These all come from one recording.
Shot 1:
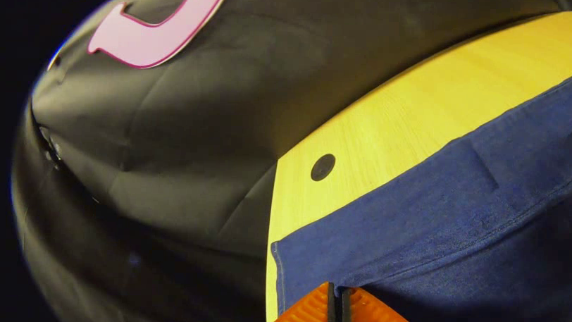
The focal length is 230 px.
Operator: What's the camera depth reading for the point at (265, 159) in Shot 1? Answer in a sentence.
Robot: I'd estimate 511 millimetres.
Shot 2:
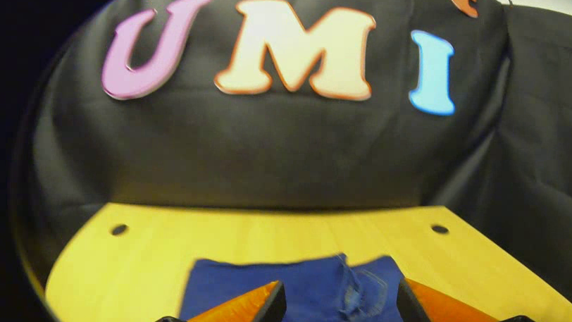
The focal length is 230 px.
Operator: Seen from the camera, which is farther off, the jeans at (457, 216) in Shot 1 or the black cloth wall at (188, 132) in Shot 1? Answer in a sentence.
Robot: I think the black cloth wall.
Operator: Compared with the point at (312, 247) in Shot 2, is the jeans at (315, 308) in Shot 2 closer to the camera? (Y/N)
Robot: Y.
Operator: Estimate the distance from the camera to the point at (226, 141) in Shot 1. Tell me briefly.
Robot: Estimated at 461 millimetres.
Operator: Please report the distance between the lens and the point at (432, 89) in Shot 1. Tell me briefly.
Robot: Depth: 258 millimetres.
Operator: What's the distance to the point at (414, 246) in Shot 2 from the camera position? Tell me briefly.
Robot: Depth: 377 millimetres.
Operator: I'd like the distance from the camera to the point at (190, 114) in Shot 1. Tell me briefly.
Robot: About 400 millimetres.
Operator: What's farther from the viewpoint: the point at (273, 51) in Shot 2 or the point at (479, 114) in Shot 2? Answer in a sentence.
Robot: The point at (479, 114) in Shot 2 is further away.
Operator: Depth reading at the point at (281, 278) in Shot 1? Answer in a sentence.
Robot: The depth is 263 millimetres.
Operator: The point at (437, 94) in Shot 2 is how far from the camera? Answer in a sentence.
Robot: I'd estimate 466 millimetres.
